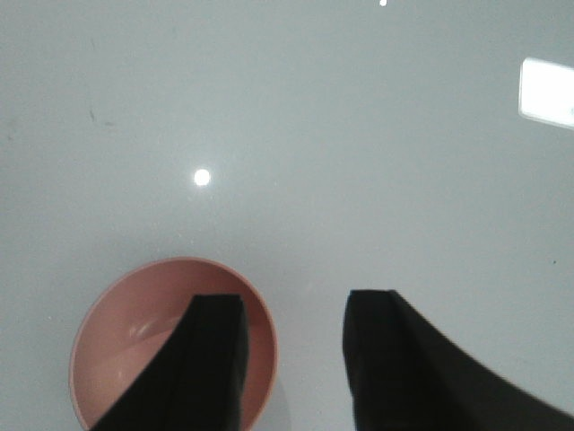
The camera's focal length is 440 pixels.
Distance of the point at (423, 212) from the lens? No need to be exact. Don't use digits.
forty-two centimetres
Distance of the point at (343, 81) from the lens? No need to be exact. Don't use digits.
forty-nine centimetres
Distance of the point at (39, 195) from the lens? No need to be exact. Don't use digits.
forty centimetres
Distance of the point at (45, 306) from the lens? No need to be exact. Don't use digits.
thirty-six centimetres
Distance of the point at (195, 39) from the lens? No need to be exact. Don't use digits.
fifty centimetres
